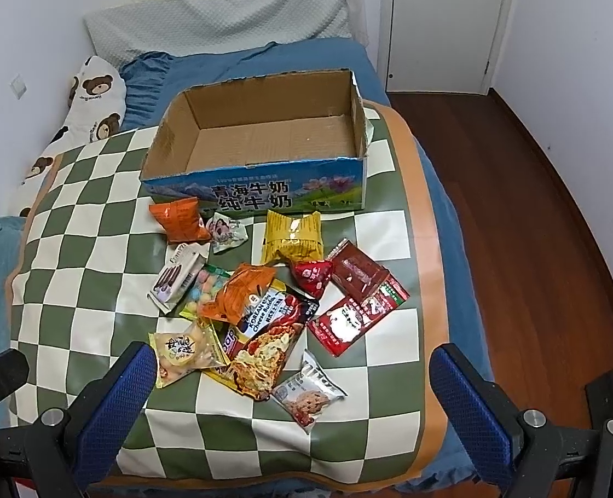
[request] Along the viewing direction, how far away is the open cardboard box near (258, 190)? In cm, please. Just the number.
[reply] 46.4
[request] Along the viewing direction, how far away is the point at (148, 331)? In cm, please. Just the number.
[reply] 45.6
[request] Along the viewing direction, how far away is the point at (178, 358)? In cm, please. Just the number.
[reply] 40.9
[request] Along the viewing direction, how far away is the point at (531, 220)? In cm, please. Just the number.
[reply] 145.2
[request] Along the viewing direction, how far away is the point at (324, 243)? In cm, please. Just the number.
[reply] 48.9
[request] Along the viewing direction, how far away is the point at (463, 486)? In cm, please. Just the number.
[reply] 85.5
